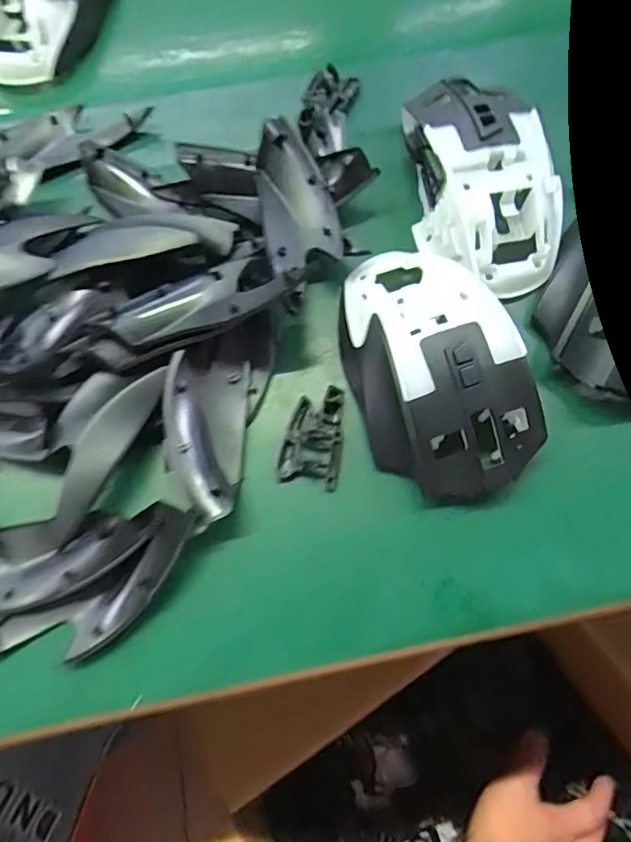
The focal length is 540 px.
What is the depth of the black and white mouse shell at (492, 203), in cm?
25.2
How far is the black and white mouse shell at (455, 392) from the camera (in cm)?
22.9
